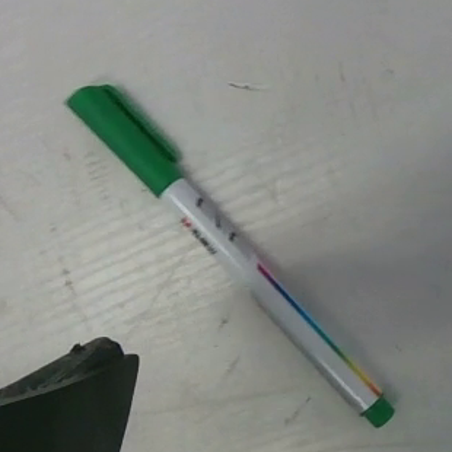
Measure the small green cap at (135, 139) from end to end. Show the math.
Physical size ≈ 4.0 cm
Edges: (84, 87), (174, 180)
Apparent size = √((174 - 84)² + (180 - 87)²) = 129 px
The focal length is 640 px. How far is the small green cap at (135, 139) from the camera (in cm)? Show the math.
Depth = focal length · physical size / apparent size = 640 · 4.0 / 129 = 19.8 cm
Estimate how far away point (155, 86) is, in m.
0.203
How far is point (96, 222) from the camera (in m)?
0.210
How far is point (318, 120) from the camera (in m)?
0.200
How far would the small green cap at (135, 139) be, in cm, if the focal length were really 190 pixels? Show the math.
Depth = focal length · physical size / apparent size = 190 · 4.0 / 129 = 5.9 cm
